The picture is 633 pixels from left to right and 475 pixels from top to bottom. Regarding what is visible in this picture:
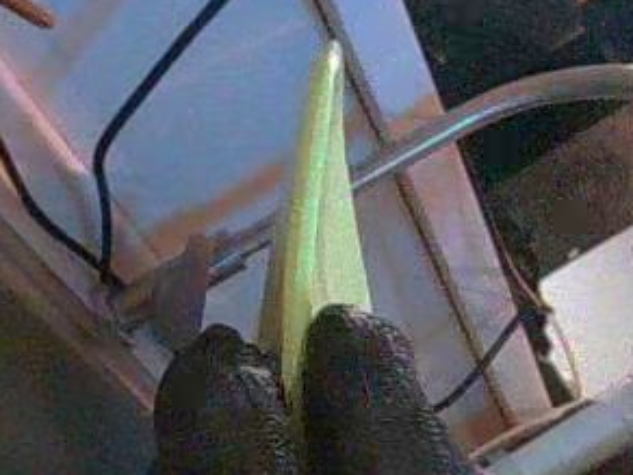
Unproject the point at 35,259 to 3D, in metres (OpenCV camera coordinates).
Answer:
(-0.150, 0.012, 0.456)

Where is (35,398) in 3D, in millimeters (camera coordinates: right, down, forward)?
(-156, 89, 469)

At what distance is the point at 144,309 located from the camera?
49.2cm

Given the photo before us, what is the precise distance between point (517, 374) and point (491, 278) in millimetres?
138

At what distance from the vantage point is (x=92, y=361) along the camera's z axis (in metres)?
0.473

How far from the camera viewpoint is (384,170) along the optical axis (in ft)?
1.619

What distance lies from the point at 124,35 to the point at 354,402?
1.370 feet

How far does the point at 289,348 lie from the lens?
3.59 inches

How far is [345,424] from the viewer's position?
7.6cm

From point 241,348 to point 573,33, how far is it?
614 millimetres

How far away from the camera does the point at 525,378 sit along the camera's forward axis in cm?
76.5

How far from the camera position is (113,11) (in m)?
0.453

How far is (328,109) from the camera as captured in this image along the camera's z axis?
118 mm

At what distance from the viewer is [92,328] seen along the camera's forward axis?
1.602 feet

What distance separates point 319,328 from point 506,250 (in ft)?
1.896

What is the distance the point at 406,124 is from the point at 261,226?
0.356ft

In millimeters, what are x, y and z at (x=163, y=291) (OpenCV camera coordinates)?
(-85, 31, 481)

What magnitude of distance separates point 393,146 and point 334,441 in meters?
0.427
